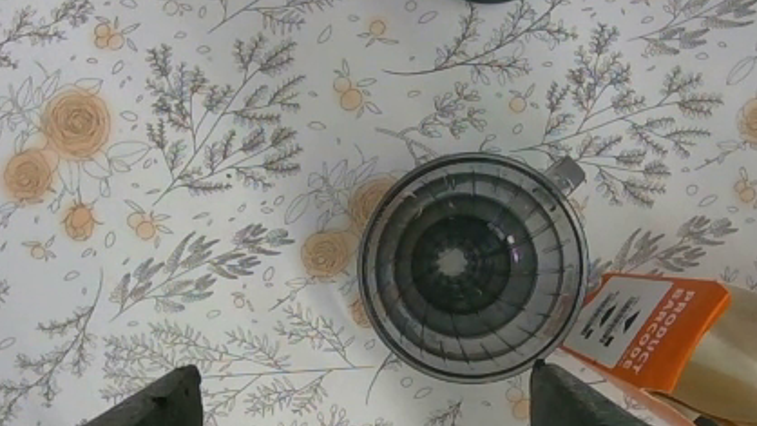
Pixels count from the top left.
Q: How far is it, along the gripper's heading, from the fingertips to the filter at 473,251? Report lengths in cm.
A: Something like 19.2 cm.
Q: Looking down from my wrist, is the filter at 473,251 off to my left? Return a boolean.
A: false
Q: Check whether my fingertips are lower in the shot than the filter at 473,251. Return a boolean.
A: True.
